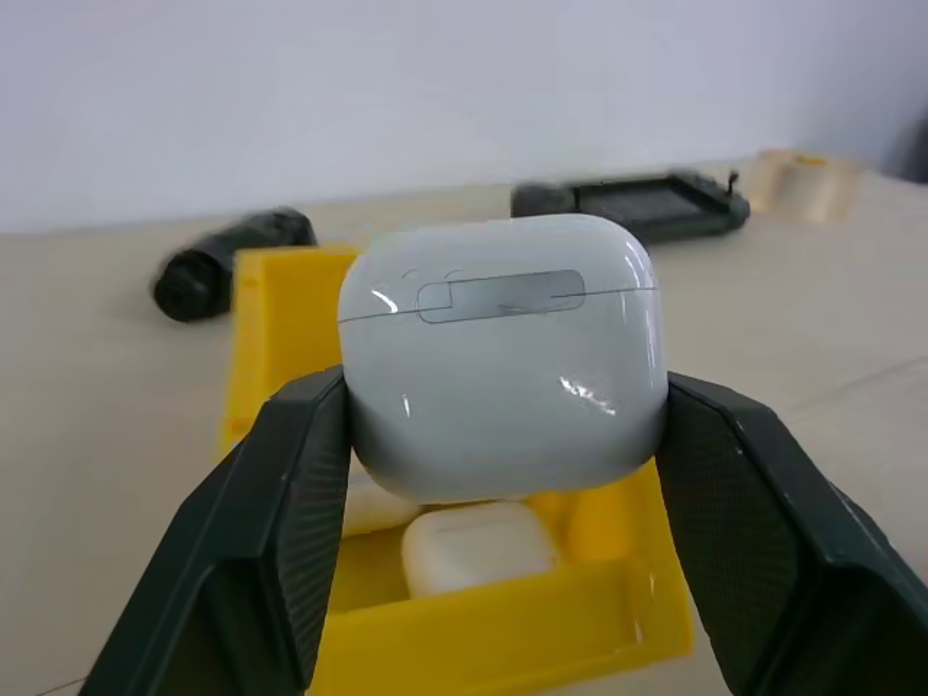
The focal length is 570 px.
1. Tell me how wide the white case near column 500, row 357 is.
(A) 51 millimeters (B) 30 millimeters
(A) 51 millimeters
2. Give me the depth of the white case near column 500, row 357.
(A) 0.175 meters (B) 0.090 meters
(B) 0.090 meters
